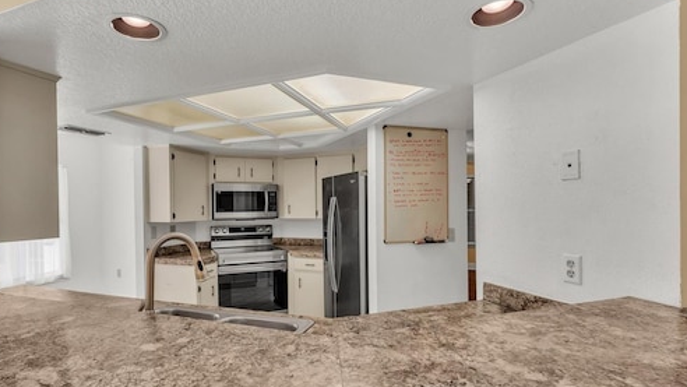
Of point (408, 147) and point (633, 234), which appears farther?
point (408, 147)

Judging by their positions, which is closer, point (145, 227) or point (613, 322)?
point (613, 322)

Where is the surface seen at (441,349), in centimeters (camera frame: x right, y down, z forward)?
(23, 37, 86)

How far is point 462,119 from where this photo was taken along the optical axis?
111 inches

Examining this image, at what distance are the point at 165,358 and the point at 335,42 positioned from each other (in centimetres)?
121

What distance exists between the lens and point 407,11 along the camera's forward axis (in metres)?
1.23

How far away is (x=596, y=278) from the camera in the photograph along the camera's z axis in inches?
55.9

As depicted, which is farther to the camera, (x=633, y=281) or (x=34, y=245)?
(x=34, y=245)

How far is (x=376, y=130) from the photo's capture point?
297 cm

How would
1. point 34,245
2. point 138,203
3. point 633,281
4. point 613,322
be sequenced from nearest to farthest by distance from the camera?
point 613,322 → point 633,281 → point 34,245 → point 138,203

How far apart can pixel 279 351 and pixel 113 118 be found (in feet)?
7.84

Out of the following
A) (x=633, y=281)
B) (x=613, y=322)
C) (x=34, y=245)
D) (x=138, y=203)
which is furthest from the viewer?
(x=138, y=203)

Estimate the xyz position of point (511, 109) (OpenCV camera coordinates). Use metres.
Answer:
(0.78, -0.39, 1.79)

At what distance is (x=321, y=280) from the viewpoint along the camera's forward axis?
12.8 feet

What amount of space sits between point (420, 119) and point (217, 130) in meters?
1.86

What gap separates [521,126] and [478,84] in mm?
390

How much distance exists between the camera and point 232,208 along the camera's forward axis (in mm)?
4114

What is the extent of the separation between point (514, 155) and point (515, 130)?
11cm

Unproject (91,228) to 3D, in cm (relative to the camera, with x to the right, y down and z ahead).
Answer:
(-269, 37, 362)

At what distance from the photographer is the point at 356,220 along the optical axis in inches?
124

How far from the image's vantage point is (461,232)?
3.15m

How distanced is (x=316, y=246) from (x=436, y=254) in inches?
73.6

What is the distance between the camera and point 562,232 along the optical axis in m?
1.54
